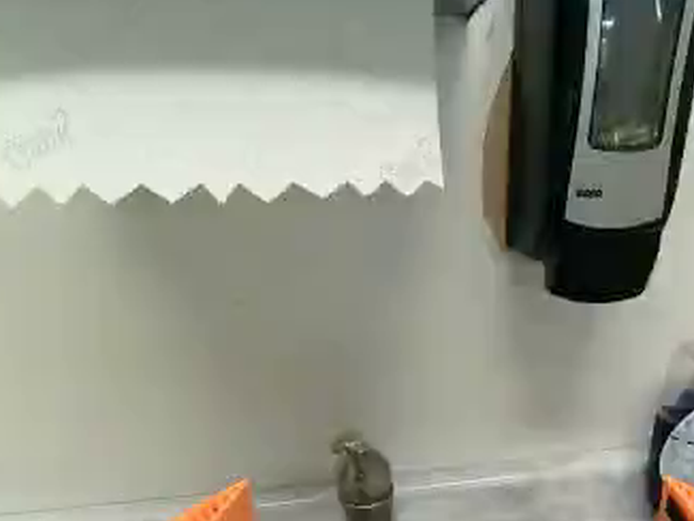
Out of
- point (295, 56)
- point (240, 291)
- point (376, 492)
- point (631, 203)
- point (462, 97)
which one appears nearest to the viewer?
point (295, 56)

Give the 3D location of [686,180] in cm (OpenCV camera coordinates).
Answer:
(31.3, -7.9, 44.8)

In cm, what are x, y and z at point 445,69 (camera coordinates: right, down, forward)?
(8.1, -15.0, 44.2)

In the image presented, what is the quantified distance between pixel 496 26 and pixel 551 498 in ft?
1.52

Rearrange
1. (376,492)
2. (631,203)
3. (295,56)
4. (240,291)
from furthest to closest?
(240,291) → (376,492) → (631,203) → (295,56)

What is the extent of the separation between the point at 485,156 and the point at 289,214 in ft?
0.58

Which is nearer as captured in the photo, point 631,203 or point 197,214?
point 631,203

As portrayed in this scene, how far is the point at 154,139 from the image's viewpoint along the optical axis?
26.1 cm

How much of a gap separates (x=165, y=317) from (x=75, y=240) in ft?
0.29

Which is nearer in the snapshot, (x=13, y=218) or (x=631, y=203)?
(x=631, y=203)

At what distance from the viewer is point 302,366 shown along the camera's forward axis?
1.647ft

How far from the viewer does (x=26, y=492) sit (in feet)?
1.75

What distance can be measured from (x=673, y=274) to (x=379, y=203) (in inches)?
11.82

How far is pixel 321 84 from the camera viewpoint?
0.26m

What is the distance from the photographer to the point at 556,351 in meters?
0.49

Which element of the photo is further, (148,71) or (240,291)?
(240,291)

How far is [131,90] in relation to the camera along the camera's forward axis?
261 millimetres

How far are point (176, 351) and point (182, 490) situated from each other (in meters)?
0.16

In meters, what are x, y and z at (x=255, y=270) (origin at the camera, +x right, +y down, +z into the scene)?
(-0.078, 0.012, 0.482)

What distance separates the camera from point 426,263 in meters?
0.48

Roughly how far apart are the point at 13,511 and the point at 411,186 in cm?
54.4

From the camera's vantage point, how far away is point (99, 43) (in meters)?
0.26

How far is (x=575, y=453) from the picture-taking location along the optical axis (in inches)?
20.38
